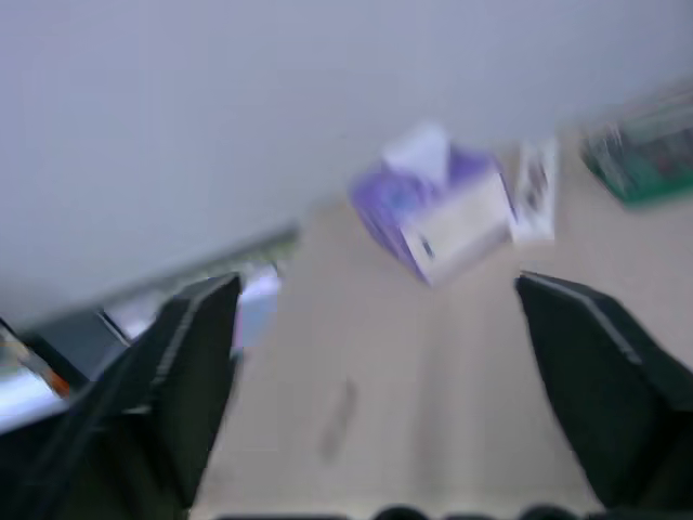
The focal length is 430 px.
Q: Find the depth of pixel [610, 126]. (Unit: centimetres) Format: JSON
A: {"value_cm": 36.9}
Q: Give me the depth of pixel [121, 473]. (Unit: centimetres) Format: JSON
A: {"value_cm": 6.0}
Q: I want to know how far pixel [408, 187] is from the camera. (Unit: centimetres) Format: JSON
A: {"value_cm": 33.2}
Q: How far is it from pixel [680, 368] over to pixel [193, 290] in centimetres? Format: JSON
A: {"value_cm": 8.6}
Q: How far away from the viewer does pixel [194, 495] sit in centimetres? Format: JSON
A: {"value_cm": 7.4}
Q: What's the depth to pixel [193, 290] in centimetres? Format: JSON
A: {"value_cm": 8.7}
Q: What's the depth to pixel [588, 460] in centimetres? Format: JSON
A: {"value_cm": 7.7}
